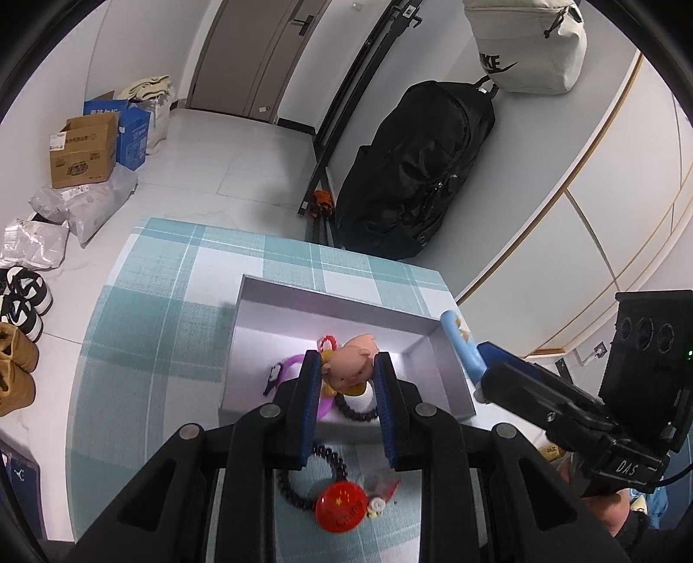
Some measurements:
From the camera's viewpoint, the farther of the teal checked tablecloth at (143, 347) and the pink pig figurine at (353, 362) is the teal checked tablecloth.
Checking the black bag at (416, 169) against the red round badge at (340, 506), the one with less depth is the red round badge.
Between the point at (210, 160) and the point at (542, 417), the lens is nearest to the point at (542, 417).
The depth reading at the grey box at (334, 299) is 20.2 cm.
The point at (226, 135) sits 144.6 cm from the camera.
